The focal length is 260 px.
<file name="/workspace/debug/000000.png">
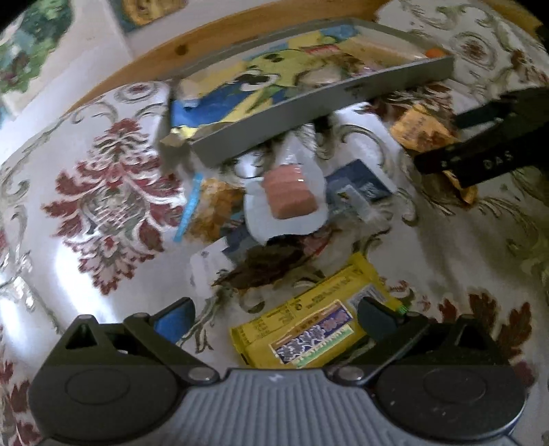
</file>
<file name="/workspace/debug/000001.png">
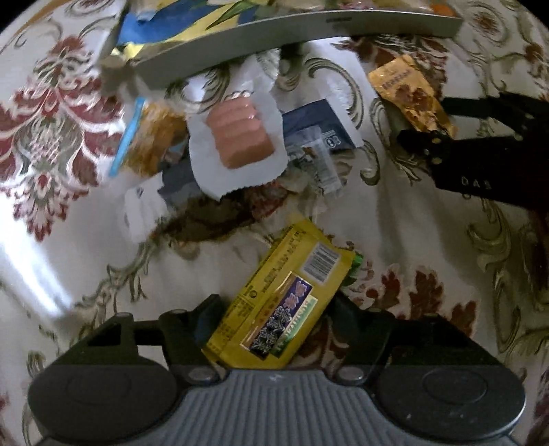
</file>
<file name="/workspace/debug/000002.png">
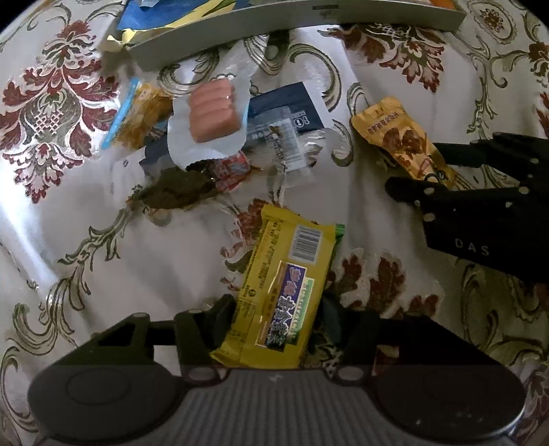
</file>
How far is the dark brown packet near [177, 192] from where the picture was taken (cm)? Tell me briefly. 15.8 centimeters or so.
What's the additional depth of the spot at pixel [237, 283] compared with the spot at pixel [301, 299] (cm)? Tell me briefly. I'd say 2.3 centimeters.
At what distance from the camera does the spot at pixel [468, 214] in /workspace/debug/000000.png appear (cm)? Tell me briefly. Its depth is about 17.9 centimeters.
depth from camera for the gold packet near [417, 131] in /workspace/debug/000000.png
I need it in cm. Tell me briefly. The camera is 20.7 centimeters from the gold packet near [417, 131] in /workspace/debug/000000.png.
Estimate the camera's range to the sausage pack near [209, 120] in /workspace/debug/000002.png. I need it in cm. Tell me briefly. That's 14.4 centimeters.
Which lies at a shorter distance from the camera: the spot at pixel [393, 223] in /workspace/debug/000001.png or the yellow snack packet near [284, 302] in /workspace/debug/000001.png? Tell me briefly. The yellow snack packet near [284, 302] in /workspace/debug/000001.png sits closer.
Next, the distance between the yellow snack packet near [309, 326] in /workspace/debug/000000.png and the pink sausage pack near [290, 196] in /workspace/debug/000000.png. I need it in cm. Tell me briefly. About 9.0 centimeters.
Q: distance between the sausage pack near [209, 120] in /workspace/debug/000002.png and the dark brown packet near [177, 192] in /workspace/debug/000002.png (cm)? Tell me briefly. 5.1 centimeters
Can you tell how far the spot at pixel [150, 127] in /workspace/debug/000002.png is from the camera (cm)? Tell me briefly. The camera is 17.8 centimeters from the spot at pixel [150, 127] in /workspace/debug/000002.png.
